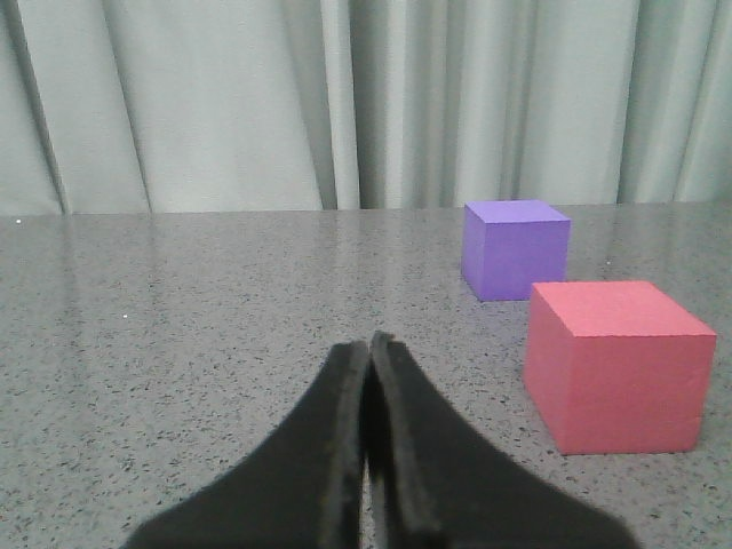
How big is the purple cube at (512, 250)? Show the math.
Real size ~ 8.0 cm
Edges: (462, 250), (566, 250)
Size in pixels = 566 - 462 = 104 px
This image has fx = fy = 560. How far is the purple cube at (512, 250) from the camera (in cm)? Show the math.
Distance = focal length * real size / size in pixels = 560 * 8.0 / 104 = 43.1 cm
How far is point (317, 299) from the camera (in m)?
0.415
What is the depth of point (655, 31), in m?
0.625
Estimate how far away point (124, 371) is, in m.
0.322
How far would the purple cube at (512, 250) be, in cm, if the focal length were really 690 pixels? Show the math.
Distance = focal length * real size / size in pixels = 690 * 8.0 / 104 = 53.1 cm
